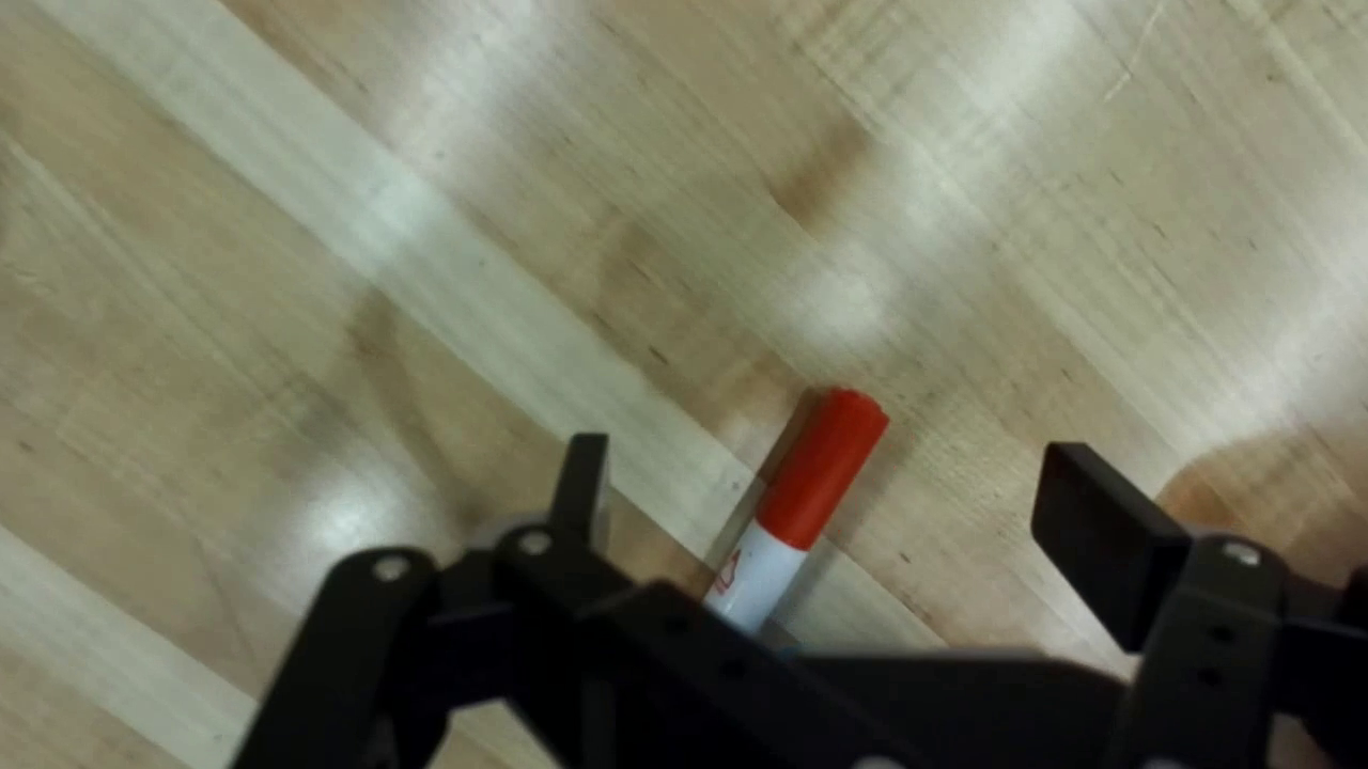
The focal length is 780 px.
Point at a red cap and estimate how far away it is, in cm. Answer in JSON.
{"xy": [848, 423], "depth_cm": 19.2}
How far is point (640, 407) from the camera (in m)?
0.199
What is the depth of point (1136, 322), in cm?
20.1
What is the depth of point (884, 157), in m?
0.190
